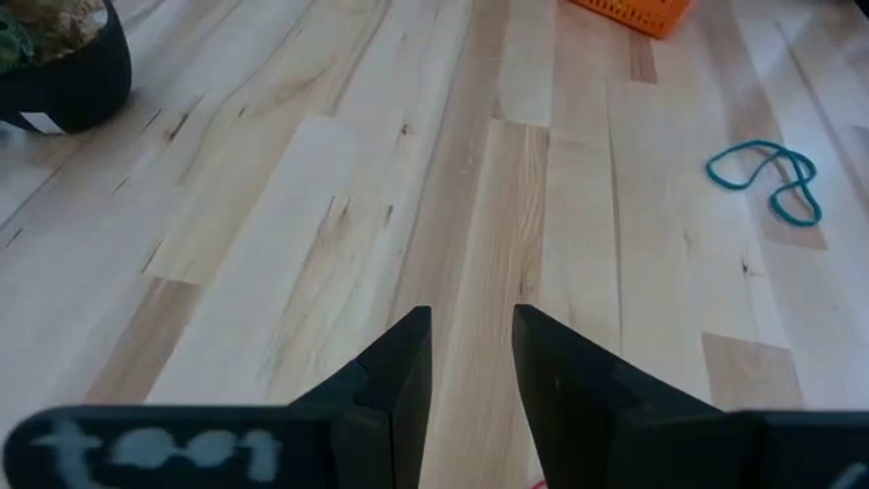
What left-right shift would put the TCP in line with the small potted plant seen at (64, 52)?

left: 227 mm

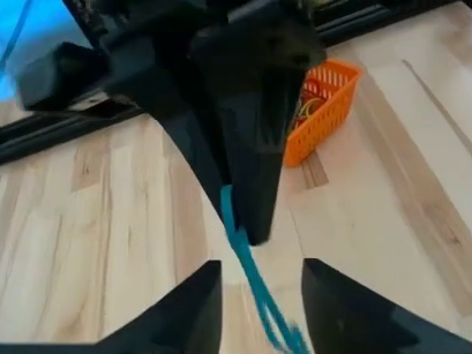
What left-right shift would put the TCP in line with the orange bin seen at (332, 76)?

right: 95 mm

